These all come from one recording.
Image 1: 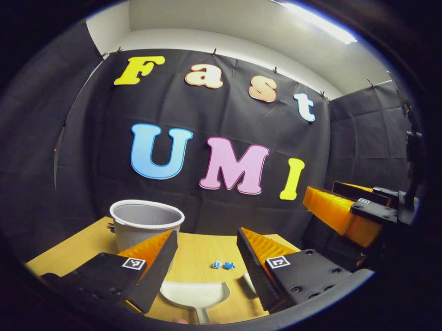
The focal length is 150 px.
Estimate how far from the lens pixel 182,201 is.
about 69.8 centimeters
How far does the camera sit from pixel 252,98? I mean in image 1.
about 79.7 centimeters
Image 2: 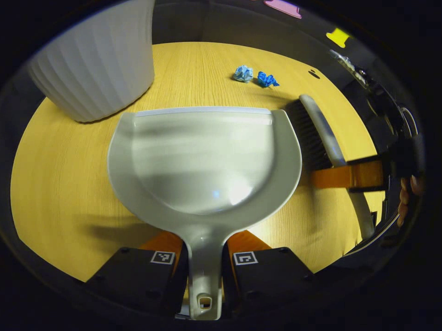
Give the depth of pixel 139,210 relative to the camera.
about 10.8 centimeters
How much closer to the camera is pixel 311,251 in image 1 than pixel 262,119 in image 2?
10.4 centimeters
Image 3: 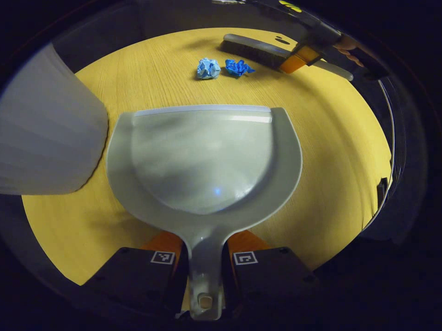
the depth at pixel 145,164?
about 14.6 centimeters
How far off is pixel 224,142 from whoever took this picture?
about 16.1 centimeters
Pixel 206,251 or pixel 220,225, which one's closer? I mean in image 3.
pixel 206,251
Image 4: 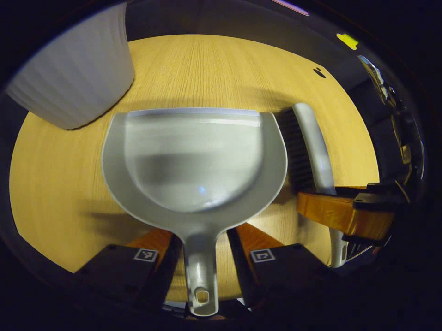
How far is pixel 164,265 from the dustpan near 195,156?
about 11.3 centimeters
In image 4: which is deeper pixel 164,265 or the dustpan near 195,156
the dustpan near 195,156
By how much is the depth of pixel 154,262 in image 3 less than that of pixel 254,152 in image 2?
10.4 centimeters
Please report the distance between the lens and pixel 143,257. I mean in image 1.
about 7.1 centimeters
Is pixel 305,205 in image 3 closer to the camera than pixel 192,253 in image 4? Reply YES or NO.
NO
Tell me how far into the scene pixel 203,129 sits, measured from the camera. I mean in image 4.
about 14.9 centimeters
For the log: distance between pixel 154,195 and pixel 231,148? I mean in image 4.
about 9.4 centimeters
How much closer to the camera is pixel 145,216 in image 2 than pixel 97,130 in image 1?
44.8 centimeters
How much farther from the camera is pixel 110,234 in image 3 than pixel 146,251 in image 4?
6.8 centimeters
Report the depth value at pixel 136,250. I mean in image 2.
about 6.7 centimeters
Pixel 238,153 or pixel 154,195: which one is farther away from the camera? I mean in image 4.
pixel 238,153
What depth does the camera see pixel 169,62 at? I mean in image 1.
about 63.5 centimeters
